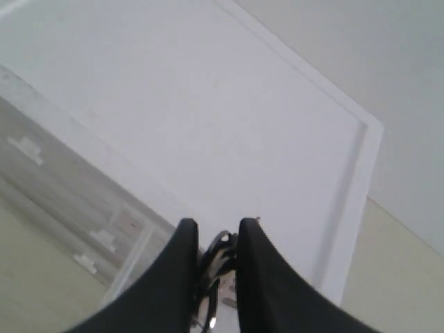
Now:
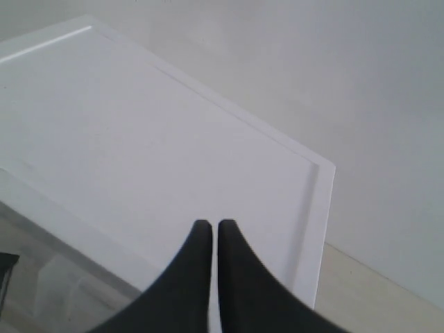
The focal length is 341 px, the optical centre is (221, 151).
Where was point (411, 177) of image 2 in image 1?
out of view
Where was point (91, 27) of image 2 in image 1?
out of view
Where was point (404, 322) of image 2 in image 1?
[408, 262]
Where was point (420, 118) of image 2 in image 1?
out of view
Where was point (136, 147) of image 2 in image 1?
[190, 75]
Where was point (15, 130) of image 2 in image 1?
[82, 45]
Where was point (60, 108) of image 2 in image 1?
[121, 25]
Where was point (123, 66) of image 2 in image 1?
out of view
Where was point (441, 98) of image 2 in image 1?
out of view
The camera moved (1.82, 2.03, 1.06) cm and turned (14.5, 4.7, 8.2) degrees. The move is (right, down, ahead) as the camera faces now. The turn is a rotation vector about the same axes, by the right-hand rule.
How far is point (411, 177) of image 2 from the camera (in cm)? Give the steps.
In image 1: out of view, so can't triangulate
Depth ≈ 52.6 cm
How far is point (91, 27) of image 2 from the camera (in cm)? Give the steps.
In image 1: out of view, so can't triangulate
Depth ≈ 42.6 cm
